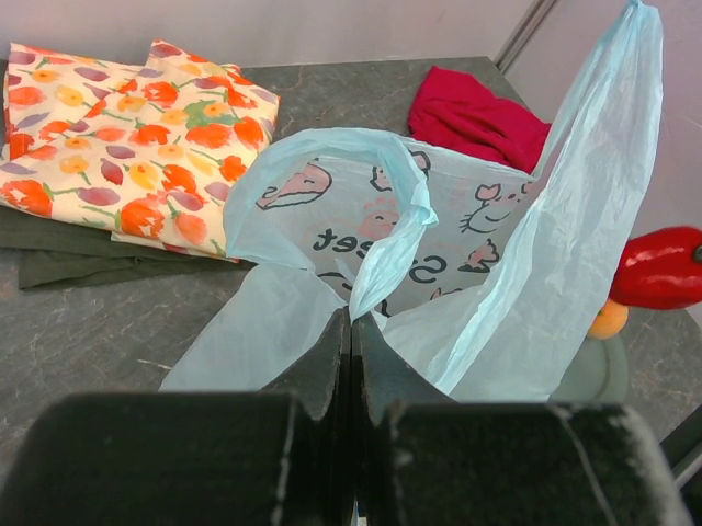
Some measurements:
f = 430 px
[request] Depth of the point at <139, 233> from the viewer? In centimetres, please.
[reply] 41.1 cm
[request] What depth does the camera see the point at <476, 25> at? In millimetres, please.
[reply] 772 mm
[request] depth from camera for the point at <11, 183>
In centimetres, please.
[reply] 37.6 cm
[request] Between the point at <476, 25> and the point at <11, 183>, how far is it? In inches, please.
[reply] 29.5 in
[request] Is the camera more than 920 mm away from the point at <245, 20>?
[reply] No
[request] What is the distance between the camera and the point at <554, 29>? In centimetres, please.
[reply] 78.3 cm
